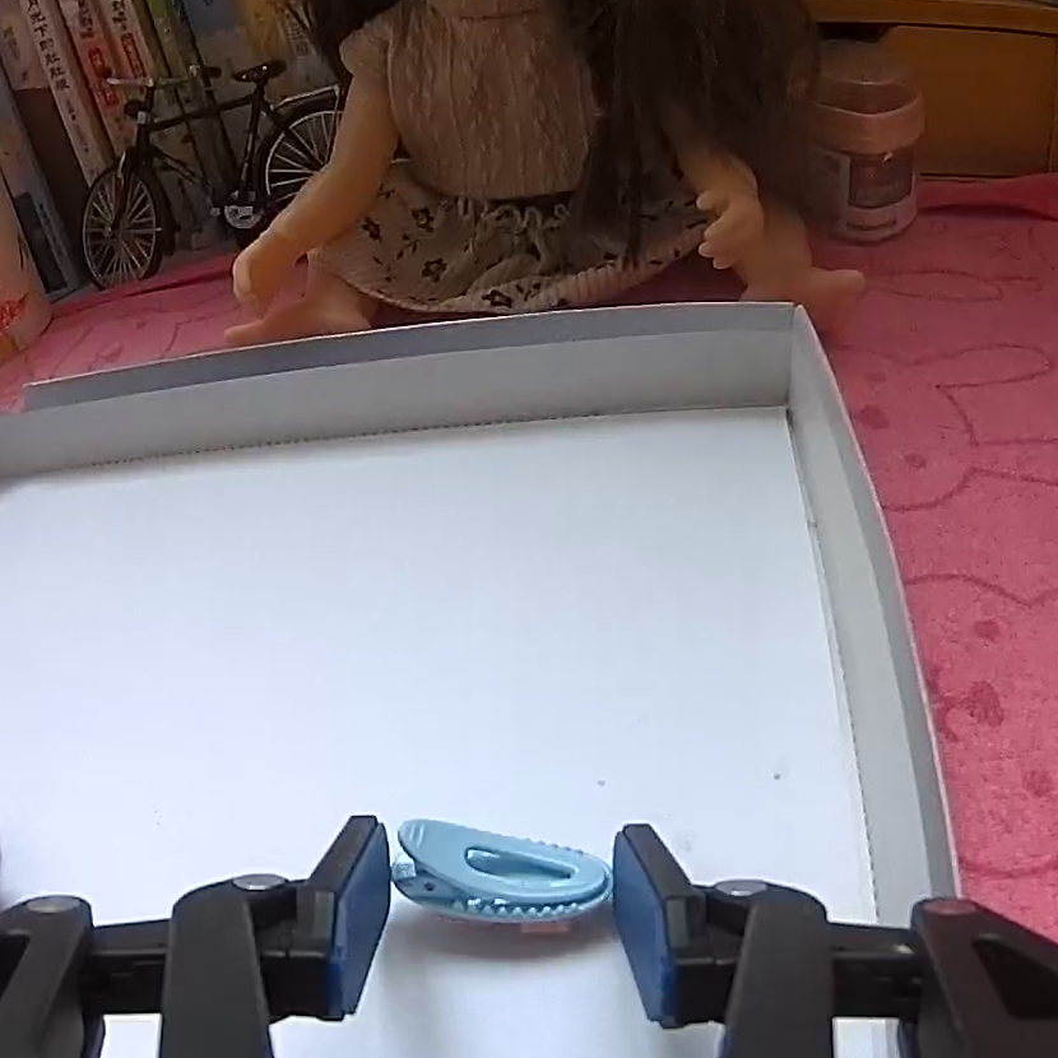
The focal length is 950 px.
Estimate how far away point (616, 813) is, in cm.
18.4
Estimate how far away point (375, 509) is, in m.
0.259
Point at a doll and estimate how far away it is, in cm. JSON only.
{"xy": [556, 5], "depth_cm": 26.1}
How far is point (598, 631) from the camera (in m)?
0.217
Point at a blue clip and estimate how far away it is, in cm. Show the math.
Location: (463, 873)
Edges: (492, 919), (509, 838)
Size in pixels = √((509 - 492)² + (919 - 838)²) = 83 px
True size ≈ 1.5 cm
Distance = focal length · true size / size in pixels = 950 · 1.5 / 83 = 17.2 cm
